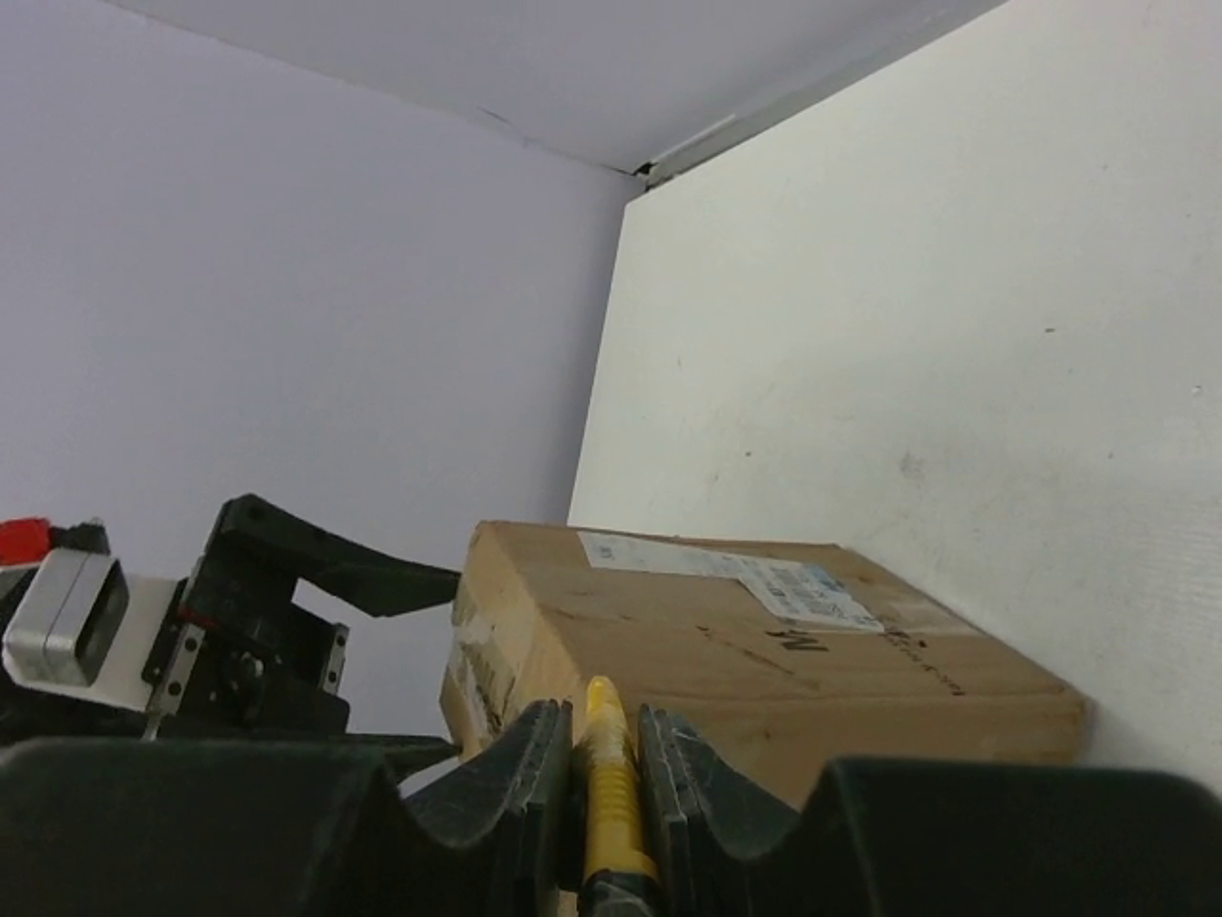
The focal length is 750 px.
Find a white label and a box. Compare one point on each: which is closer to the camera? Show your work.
White label: pixel (795, 591), depth: about 33.5 cm
Box: pixel (799, 654), depth: about 27.1 cm
Depths: 27.1 < 33.5
Answer: box
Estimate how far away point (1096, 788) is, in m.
0.04
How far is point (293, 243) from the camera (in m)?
0.73
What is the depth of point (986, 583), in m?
0.35
